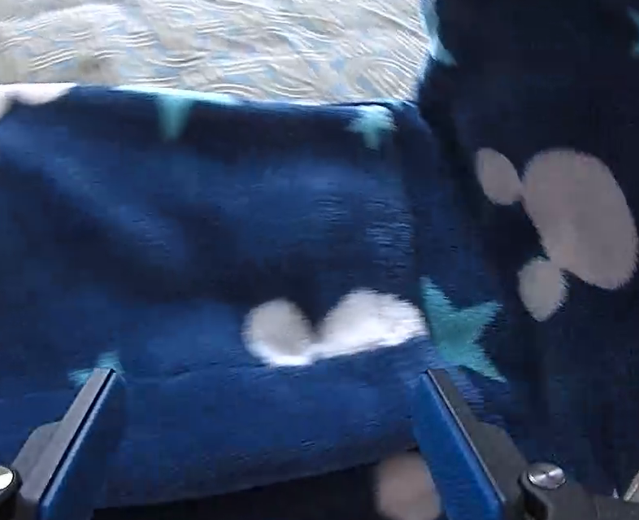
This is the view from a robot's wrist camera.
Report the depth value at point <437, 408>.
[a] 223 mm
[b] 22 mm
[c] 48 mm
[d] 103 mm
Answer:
[d] 103 mm
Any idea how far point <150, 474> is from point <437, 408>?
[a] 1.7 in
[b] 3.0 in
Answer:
[b] 3.0 in
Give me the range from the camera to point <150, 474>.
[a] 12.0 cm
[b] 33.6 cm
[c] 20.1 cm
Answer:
[a] 12.0 cm
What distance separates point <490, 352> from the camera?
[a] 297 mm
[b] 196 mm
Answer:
[b] 196 mm
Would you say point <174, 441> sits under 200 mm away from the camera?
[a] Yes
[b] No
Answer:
[a] Yes
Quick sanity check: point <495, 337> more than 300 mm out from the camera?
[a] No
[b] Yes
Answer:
[a] No
